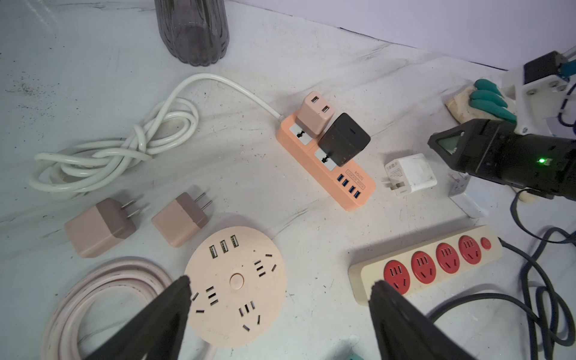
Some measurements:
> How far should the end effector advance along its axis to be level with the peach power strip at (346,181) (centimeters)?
Still 18.9 centimeters.
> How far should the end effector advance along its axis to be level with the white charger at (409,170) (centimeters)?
Still 22.1 centimeters.
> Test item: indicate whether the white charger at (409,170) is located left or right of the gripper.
From what I can see, right.
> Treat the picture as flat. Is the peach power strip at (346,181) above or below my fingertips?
The peach power strip at (346,181) appears above the fingertips in the picture.
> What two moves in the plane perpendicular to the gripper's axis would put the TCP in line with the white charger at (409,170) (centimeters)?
To center the white charger at (409,170) on the tool axis, the gripper moves 19.4 centimeters right and 4.3 centimeters down.
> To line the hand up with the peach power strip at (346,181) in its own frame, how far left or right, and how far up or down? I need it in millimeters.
Move the gripper 89 millimeters right and 45 millimeters down.
